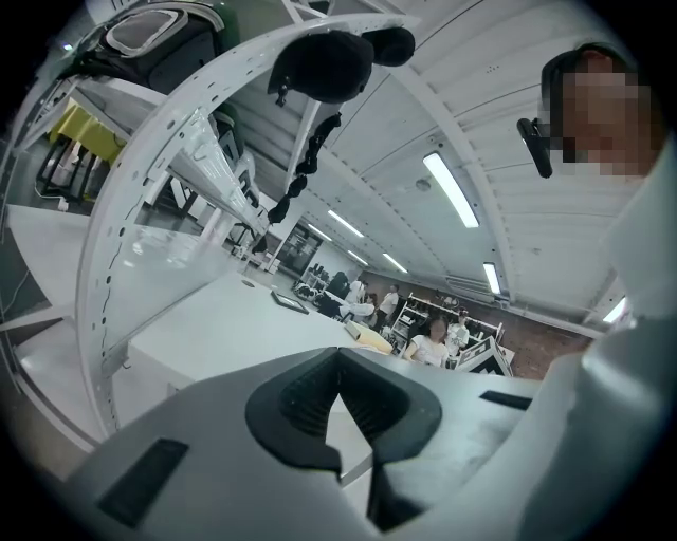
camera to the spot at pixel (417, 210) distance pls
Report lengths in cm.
Close to 275.2 cm.
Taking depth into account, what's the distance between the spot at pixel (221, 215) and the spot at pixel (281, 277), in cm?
It's about 339.0 cm.
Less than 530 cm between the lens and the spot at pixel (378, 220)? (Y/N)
Y
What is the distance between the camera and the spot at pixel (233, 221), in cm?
Looks like 173.9 cm.
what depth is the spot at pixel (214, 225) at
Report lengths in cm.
Close to 155.9 cm.
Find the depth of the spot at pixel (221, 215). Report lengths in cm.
The depth is 158.7 cm.
